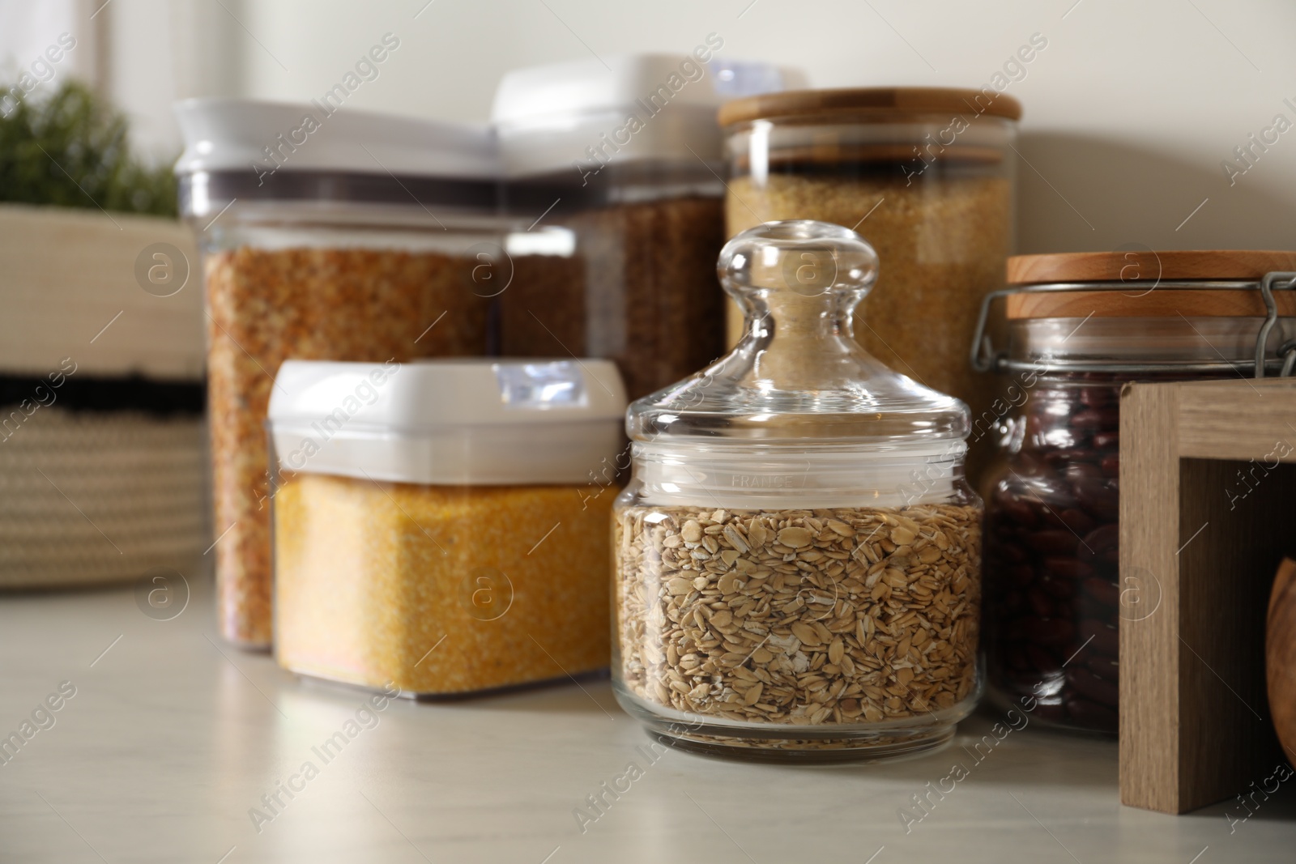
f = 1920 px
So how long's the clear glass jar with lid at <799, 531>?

About 5.9 inches, I think.

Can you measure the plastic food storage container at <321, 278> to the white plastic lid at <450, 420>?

Somewhere around 4.3 inches.

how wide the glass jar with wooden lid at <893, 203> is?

Roughly 4.6 inches.

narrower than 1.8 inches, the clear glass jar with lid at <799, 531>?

No

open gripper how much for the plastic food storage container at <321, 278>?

About 4.6 inches.

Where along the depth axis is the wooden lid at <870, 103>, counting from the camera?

Maybe 23.9 inches.

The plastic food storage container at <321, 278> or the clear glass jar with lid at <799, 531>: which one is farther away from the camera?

Farther: the plastic food storage container

